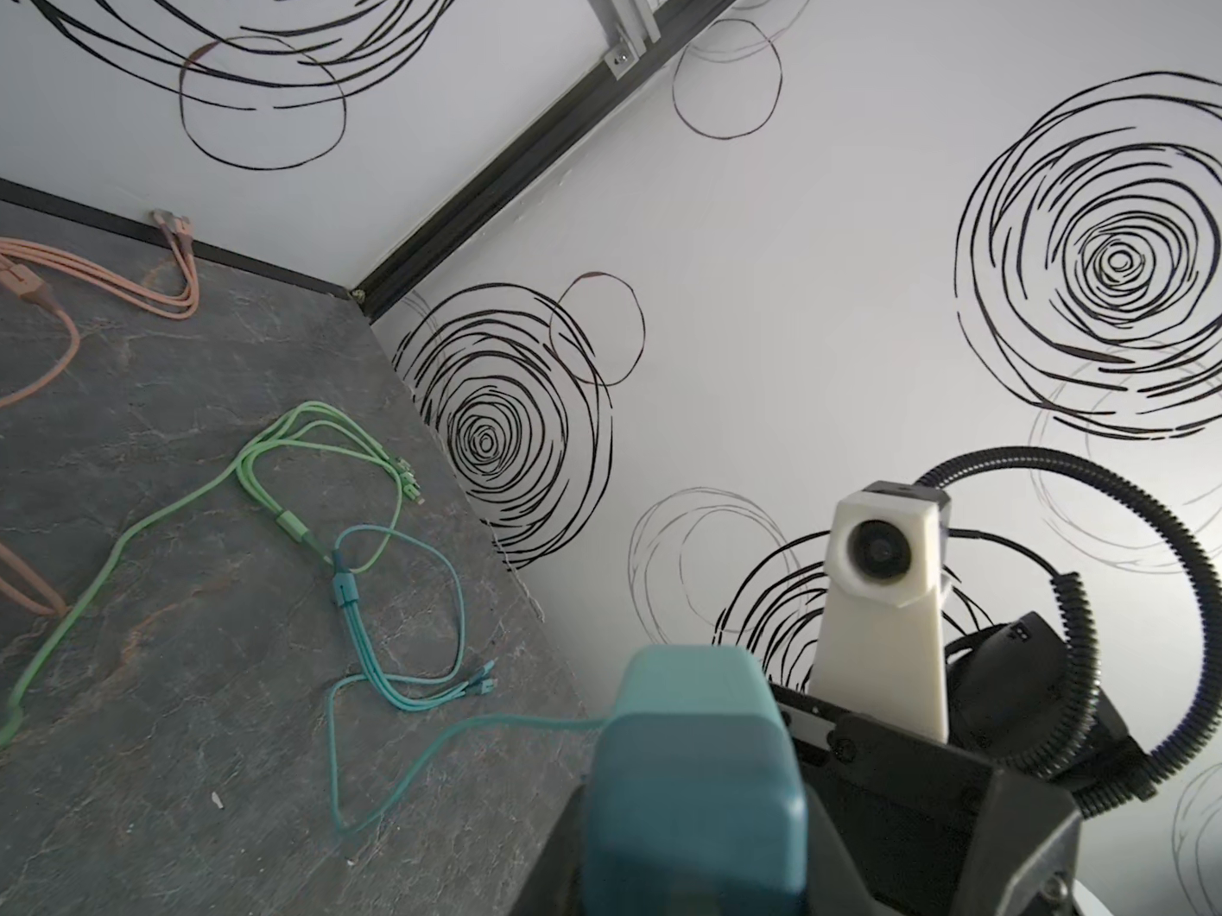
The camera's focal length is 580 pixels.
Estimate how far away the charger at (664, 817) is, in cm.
6.8
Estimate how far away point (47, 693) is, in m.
0.270
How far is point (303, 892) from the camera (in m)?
0.315
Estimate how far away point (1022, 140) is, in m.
0.565
